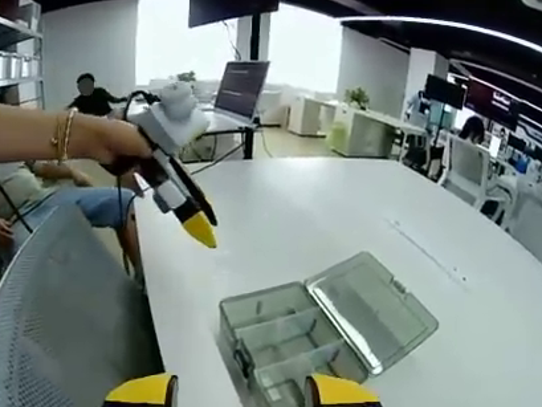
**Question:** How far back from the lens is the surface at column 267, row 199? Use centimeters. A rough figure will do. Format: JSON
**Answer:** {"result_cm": 70}

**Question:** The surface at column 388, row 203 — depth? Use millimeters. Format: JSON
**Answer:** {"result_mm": 800}

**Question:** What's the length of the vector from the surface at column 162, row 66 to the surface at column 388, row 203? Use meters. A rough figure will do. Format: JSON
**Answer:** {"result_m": 4.02}

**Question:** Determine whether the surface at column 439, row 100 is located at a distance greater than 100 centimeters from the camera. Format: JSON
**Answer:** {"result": true}

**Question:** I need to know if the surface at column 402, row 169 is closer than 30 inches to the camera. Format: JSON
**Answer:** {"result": false}

